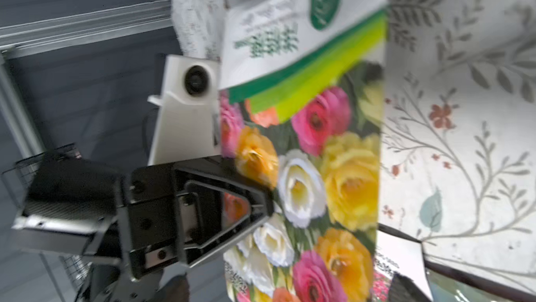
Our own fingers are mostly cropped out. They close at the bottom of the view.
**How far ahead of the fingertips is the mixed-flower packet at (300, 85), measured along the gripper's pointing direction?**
Along the gripper's pointing direction, the mixed-flower packet at (300, 85) lies ahead of the fingertips by 44 millimeters.

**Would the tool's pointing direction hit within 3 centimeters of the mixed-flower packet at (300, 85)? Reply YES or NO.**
NO

